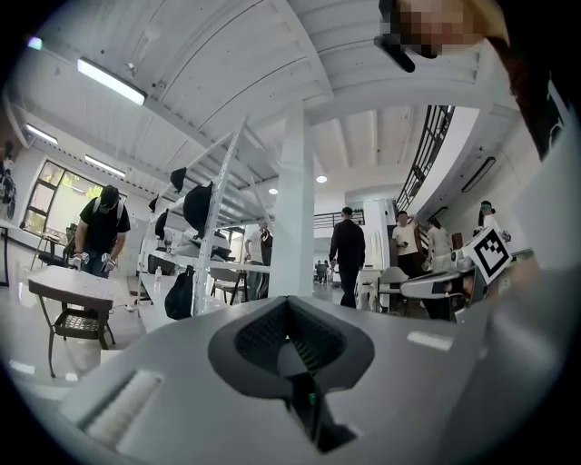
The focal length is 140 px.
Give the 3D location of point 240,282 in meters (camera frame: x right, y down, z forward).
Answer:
(-0.633, 0.712, 1.731)

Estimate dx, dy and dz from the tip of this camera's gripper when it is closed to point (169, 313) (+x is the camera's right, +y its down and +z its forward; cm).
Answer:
(-48.8, 28.8, 29.3)

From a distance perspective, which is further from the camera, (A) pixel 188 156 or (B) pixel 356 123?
(B) pixel 356 123

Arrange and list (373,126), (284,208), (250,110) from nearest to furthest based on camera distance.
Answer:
(284,208), (250,110), (373,126)

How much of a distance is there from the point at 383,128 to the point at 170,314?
6534 mm

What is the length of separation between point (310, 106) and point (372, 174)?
6287 millimetres

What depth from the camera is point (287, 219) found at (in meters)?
0.911

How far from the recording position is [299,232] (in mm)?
845

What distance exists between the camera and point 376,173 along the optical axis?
578.7 centimetres

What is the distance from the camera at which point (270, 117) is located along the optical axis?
5.004 feet

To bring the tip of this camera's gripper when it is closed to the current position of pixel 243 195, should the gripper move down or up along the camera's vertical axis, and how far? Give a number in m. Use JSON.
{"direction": "up", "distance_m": 0.270}

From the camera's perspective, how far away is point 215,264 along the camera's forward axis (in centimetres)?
59.7

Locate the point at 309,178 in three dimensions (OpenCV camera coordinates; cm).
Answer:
(17.7, -41.7, 104.9)

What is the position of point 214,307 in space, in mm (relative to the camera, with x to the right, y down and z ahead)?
(-642, 687, 1042)

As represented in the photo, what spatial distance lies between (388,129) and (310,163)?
5255 mm

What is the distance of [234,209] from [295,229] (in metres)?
0.538

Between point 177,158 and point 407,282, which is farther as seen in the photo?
point 177,158

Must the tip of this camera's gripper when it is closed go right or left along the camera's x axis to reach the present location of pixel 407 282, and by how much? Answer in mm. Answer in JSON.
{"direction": "right", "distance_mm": 193}

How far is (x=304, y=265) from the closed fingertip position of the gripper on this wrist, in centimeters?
74.5

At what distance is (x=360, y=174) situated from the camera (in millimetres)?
6139

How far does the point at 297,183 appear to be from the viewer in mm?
958

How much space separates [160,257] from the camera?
2.745 ft

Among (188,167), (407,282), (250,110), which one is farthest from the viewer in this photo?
(250,110)

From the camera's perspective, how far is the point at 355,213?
636.0 centimetres

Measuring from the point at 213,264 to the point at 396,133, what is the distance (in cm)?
659.1

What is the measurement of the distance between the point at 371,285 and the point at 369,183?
5.478 metres
